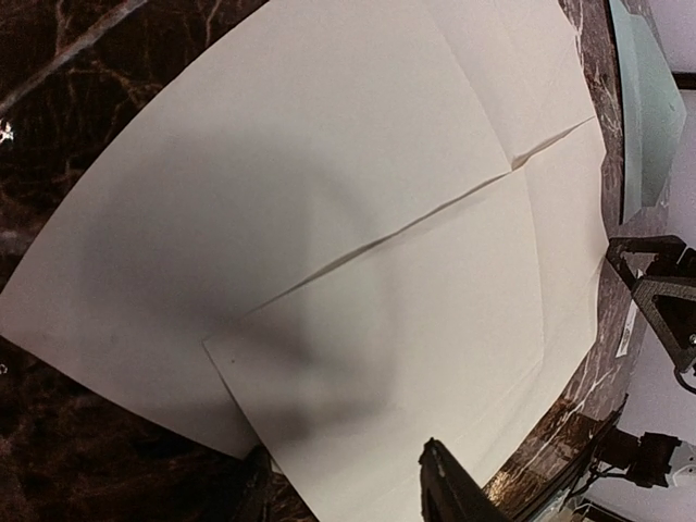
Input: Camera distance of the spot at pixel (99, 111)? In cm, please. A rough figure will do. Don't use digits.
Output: Six centimetres.
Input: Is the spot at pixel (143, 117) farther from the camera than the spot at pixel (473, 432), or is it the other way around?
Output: The spot at pixel (473, 432).
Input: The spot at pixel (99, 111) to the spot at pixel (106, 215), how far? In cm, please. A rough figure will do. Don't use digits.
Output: Two centimetres.
